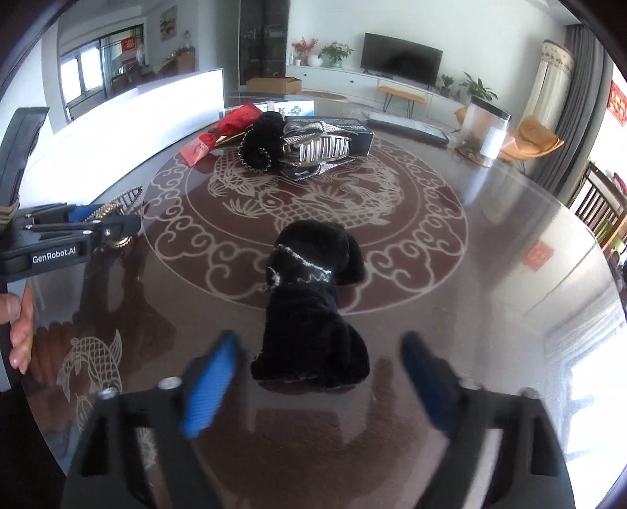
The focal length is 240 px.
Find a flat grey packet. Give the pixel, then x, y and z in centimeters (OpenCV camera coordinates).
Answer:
(407, 125), at (16.4, -26.0, 36.0)

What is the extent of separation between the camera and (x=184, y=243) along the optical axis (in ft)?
0.543

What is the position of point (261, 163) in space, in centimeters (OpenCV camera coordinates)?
(-5.7, -10.7, 22.2)

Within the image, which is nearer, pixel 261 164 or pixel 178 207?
pixel 178 207

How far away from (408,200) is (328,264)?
0.474ft

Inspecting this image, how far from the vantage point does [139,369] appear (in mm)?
105

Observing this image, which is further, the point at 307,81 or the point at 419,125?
the point at 307,81

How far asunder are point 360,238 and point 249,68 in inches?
146.50

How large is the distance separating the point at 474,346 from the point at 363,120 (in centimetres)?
39.2

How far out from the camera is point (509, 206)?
255mm

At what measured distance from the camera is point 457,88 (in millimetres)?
1716

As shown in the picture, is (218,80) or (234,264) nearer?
(234,264)

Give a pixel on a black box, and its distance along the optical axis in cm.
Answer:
[352, 129], 24.6 cm

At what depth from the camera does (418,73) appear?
179.7 centimetres

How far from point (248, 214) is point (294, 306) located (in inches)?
4.53

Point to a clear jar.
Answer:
(486,133)

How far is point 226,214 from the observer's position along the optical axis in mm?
188

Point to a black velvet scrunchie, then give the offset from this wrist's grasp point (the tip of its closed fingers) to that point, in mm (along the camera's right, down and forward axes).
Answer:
(264, 135), offset (-53, -167, 76)

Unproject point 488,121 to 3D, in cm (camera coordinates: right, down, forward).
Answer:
(28.8, -25.0, 27.3)

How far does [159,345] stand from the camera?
117 mm

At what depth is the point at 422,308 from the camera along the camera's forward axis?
0.483 feet
